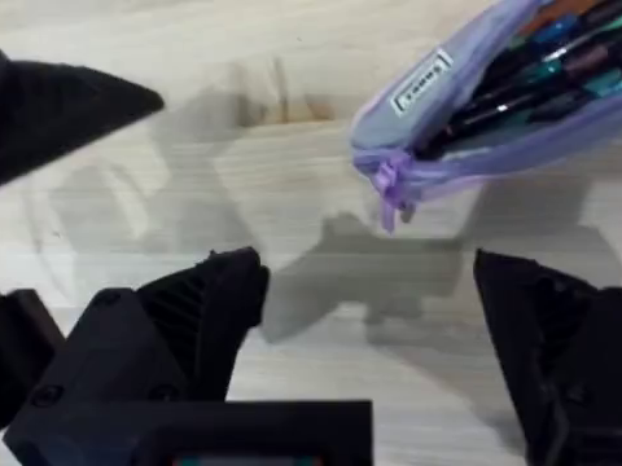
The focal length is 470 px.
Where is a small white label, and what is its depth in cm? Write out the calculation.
Position in the image: (434, 69)
Endpoints: (394, 108), (448, 55)
Apparent span = sqrt((448 - 394)**2 + (108 - 55)**2) = 76 px
Real span ~ 3.7 cm
Distance = focal length * real span / apparent span = 470 * 3.7 / 76 = 22.9 cm
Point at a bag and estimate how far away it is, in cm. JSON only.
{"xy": [406, 99], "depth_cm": 24.5}
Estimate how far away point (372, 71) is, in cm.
31.3
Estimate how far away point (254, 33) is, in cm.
33.2
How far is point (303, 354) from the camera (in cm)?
34.7
